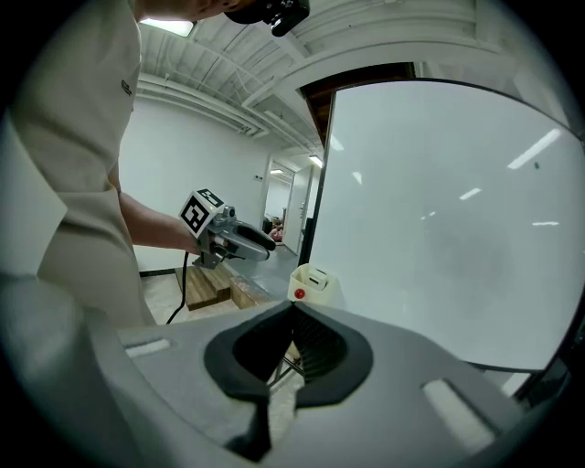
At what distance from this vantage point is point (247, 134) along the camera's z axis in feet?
7.163

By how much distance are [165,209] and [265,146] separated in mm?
2220

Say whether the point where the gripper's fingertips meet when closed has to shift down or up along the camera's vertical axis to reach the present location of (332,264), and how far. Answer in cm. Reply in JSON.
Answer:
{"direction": "down", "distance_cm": 5.4}

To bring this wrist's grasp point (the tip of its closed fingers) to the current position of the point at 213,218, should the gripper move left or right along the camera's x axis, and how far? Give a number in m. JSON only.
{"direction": "left", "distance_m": 0.151}

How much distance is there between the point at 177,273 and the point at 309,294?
2.170 meters

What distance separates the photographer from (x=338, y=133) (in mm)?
425

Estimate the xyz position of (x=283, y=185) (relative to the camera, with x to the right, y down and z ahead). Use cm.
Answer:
(-28.9, -144.7, 404.1)

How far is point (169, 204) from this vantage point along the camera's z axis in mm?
1566

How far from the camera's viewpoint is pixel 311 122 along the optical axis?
74.29 inches

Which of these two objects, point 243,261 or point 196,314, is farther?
point 243,261

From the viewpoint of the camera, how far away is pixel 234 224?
11.81 inches

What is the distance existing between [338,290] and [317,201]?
12.49 inches

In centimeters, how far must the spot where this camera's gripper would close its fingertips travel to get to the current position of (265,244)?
22.0

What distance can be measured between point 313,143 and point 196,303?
329.8 cm

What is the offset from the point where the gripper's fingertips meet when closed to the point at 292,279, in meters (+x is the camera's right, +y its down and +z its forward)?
(0.006, 0.093, 0.314)

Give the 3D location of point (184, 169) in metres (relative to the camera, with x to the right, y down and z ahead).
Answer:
(-1.609, -0.934, 1.616)

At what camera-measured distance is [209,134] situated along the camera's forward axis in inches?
68.91

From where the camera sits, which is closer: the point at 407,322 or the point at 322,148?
the point at 407,322

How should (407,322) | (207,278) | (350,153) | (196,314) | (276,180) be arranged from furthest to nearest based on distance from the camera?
1. (276,180)
2. (207,278)
3. (196,314)
4. (350,153)
5. (407,322)

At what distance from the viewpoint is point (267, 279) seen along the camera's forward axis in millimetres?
1725

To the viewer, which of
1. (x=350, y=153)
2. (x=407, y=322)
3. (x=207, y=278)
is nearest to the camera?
(x=407, y=322)

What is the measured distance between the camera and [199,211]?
0.734 ft

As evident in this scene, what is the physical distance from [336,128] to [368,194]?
0.932 feet

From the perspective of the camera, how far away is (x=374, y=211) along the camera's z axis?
14.48 inches

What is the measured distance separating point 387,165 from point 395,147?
66 mm

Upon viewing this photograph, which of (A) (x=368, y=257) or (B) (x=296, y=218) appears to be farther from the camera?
(B) (x=296, y=218)

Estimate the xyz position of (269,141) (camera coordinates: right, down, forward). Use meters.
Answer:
(-0.524, -1.989, 2.649)
